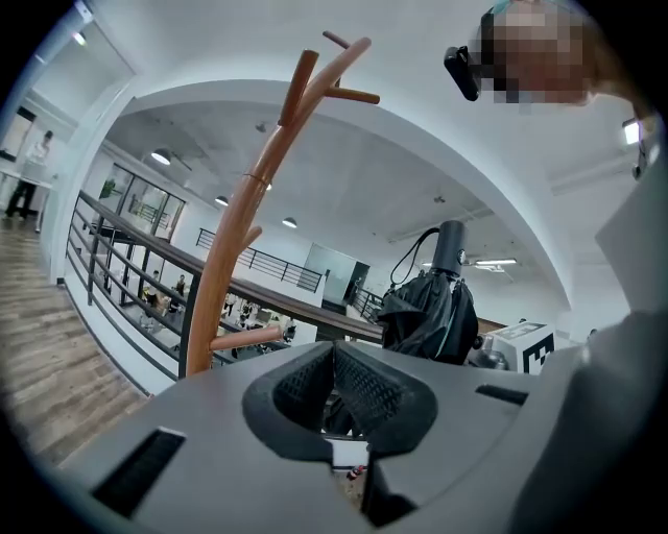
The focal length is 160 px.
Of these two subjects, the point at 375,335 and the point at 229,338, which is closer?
the point at 229,338

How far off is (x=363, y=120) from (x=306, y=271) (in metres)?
5.726

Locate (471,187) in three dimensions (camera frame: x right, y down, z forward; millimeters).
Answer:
(1106, -628, 941)

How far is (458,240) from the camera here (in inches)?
5.70

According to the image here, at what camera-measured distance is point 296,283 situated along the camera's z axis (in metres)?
6.210

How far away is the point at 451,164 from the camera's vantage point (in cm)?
85.6

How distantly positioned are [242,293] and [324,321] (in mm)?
403

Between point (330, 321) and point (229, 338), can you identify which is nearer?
point (229, 338)

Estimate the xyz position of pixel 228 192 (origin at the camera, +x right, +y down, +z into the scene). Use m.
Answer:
(-3.786, -2.604, 4.685)

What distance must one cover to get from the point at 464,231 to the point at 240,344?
0.309m

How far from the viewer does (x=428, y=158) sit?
91.1 centimetres

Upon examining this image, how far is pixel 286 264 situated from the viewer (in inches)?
235.14

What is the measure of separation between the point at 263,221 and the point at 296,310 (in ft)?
19.826

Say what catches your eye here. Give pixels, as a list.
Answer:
- umbrella (433,313)
- coat stand (244,220)

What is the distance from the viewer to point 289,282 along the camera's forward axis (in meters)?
6.147

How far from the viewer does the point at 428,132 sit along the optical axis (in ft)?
2.374

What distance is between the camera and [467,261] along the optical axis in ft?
13.767
